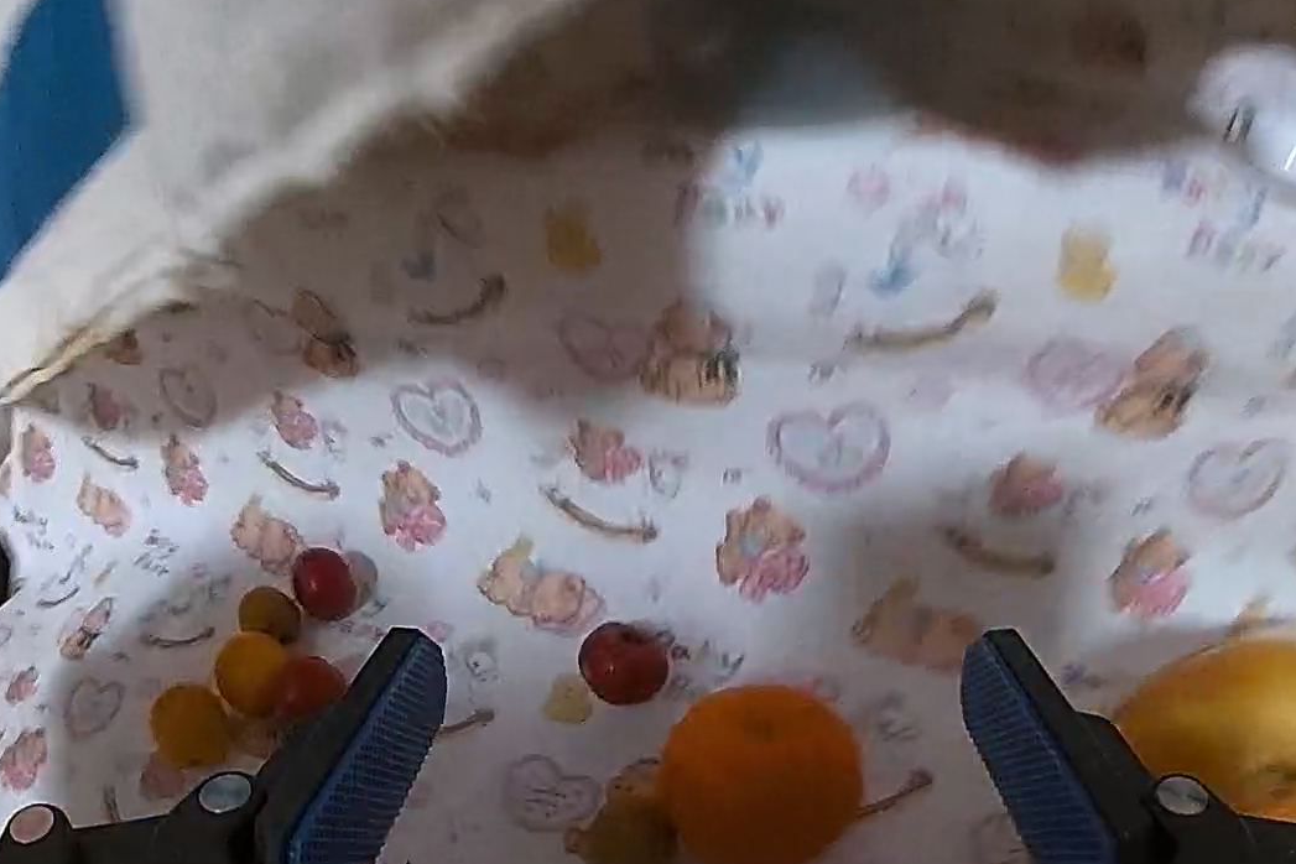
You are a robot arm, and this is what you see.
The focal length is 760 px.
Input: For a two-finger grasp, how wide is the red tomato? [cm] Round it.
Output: The red tomato measures 3 cm across.
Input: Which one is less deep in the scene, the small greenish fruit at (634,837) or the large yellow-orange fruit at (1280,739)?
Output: Between the small greenish fruit at (634,837) and the large yellow-orange fruit at (1280,739), the one closer to the camera is the large yellow-orange fruit.
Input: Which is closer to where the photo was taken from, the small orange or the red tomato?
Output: Between the red tomato and the small orange, the nearer to the camera turns out to be the small orange.
